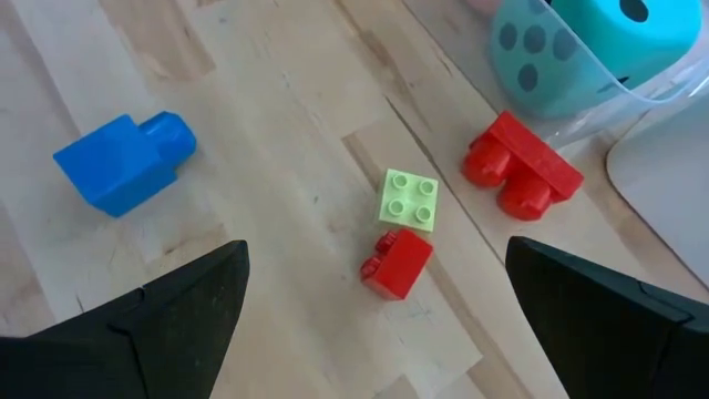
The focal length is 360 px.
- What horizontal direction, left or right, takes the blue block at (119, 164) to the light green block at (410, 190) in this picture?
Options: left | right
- right
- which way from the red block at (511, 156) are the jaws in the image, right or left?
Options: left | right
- left
